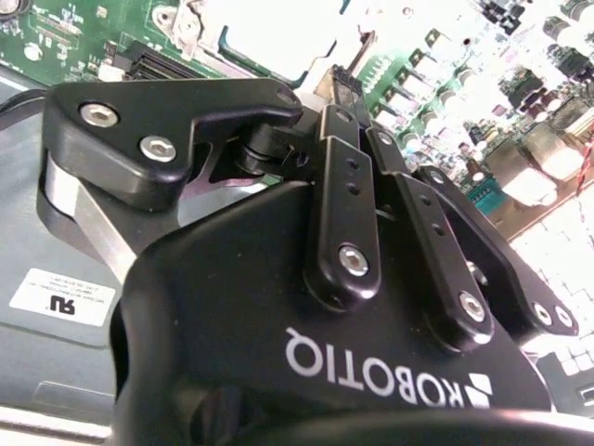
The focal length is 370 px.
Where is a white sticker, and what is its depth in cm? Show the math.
Location: (46, 293)
Edge pixels: (58, 317), (67, 277)
Apparent span = sqrt((67 - 58)^2 + (317 - 277)^2) = 41 px
Real span: about 1.5 cm
Depth = focal length * real span / apparent span = 370 * 1.5 / 41 = 13.5 cm
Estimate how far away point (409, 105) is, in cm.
19.0
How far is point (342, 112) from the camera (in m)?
0.117
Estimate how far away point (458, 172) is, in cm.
22.0
